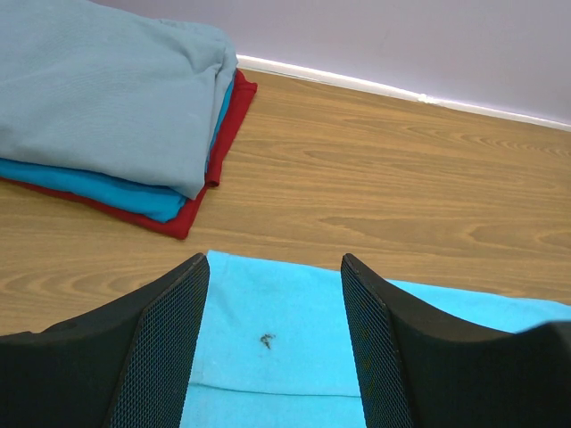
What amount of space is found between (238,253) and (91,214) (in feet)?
0.442

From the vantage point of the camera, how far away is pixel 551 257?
0.429m

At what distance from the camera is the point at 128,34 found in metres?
0.353

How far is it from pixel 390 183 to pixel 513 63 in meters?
0.308

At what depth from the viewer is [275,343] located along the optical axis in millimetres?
287

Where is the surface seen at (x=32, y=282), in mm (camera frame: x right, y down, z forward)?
(-197, 49, 267)

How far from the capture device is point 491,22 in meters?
0.469

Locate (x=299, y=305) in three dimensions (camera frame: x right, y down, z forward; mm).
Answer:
(10, 78, 311)

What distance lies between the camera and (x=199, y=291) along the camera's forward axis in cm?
13.2

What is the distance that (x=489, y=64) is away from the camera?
525 mm

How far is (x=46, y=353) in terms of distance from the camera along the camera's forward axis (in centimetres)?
5.1

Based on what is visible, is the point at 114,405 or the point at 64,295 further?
the point at 64,295

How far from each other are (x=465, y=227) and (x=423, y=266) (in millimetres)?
92

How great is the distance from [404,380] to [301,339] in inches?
9.32

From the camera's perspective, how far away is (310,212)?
371 millimetres

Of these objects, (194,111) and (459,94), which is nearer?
(194,111)
